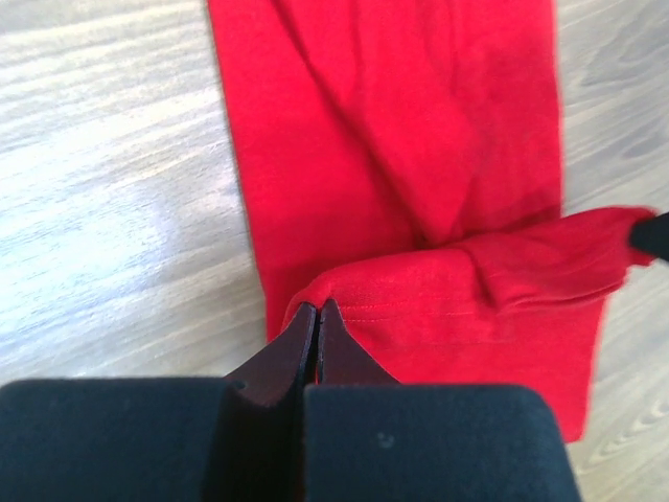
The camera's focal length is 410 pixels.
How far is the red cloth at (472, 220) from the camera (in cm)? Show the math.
True span: about 20.2 cm
Opposite edges: (249, 220), (639, 220)
Apparent span = 639 - 249 = 390 px
Distance = focal length * true span / apparent span = 410 * 20.2 / 390 = 21.2 cm
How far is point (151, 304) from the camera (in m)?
0.19
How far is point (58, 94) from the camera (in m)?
0.17
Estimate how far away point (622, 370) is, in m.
0.31
